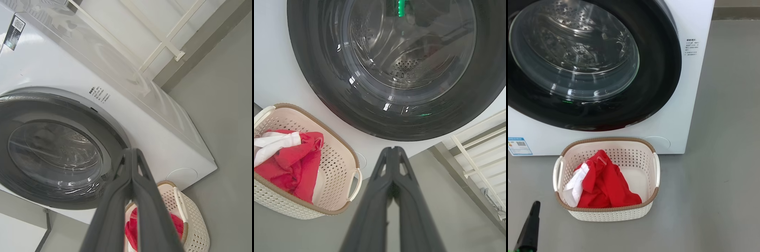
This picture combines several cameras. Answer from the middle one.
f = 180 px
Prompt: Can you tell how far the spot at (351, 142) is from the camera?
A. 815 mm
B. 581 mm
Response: B.

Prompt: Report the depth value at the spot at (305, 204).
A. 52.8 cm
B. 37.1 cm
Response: B.

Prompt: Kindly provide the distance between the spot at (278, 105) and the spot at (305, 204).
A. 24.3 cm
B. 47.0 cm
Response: A.

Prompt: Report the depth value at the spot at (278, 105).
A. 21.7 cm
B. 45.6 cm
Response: B.

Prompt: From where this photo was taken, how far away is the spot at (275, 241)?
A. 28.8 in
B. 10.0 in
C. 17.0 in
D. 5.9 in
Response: C.

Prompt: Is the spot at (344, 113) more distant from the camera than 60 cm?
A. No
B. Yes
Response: A.

